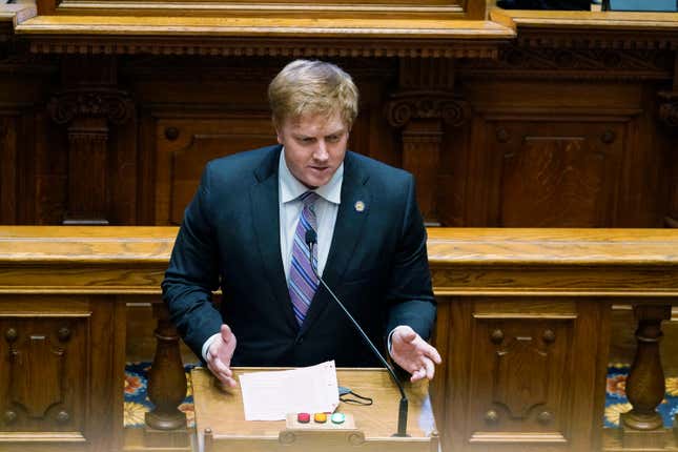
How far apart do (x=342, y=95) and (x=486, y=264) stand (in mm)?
1549

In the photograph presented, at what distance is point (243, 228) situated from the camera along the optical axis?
604 cm

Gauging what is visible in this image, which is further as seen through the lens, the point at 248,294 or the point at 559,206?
the point at 559,206

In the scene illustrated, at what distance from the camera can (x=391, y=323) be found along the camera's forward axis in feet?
19.8

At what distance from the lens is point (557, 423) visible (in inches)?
290

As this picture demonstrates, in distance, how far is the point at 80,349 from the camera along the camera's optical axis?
23.1 ft

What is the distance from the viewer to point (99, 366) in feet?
23.2

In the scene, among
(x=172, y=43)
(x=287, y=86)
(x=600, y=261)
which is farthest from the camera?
(x=172, y=43)

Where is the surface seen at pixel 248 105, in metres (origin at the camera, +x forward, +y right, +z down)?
(11.24, -0.38, -0.51)

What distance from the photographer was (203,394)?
5.31 meters

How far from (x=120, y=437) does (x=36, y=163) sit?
412cm

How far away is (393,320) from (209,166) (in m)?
0.57

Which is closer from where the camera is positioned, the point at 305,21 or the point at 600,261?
the point at 600,261

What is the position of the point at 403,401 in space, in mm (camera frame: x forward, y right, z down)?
(5008, 121, 331)

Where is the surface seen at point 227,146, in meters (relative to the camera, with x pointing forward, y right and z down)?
(11.30, -0.48, -0.34)

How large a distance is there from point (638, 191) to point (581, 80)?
1.99 feet

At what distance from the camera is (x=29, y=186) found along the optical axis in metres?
11.2

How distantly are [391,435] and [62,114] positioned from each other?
605 centimetres

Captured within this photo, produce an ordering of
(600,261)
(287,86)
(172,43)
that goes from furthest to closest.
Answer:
(172,43) > (600,261) > (287,86)

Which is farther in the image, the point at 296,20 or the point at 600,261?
the point at 296,20

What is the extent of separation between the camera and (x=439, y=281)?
23.5ft

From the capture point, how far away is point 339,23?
419 inches

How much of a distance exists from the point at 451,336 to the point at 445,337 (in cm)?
2
